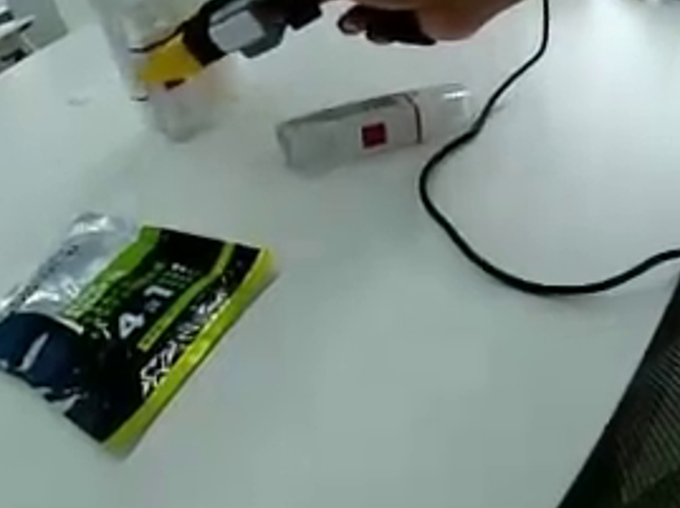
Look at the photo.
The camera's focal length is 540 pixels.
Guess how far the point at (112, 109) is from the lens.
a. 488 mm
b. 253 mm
a
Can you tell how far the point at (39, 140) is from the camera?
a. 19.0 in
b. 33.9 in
a
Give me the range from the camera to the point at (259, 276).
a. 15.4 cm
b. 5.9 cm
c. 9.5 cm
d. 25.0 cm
d
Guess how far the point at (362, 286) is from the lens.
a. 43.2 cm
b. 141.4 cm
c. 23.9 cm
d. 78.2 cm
c
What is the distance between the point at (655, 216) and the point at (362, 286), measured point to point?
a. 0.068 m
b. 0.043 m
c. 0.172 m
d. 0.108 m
c
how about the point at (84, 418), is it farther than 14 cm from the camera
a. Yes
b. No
a
